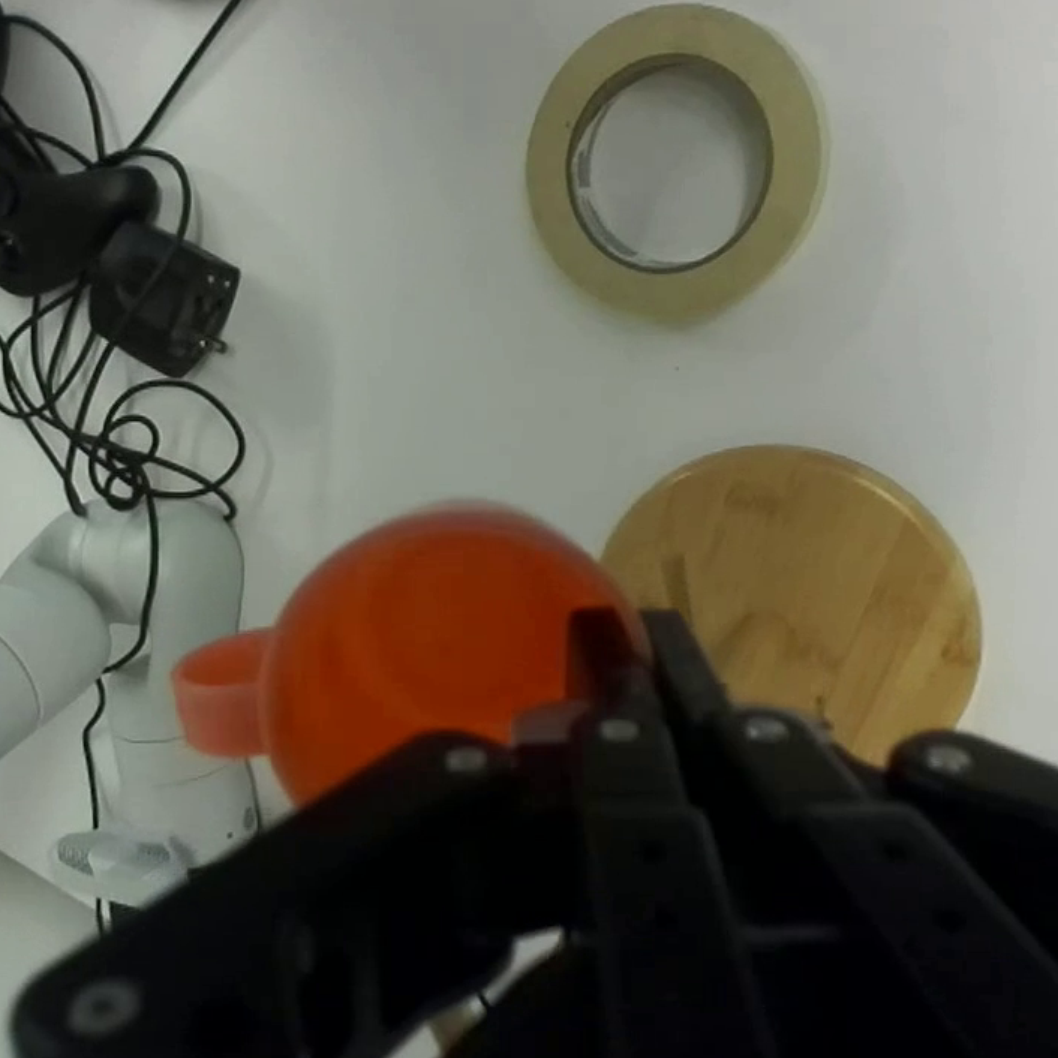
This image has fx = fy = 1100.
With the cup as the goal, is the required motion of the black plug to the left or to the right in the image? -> right
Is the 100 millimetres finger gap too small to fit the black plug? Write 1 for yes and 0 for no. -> 0
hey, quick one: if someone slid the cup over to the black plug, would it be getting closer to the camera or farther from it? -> farther
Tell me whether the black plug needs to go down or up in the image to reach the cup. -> down
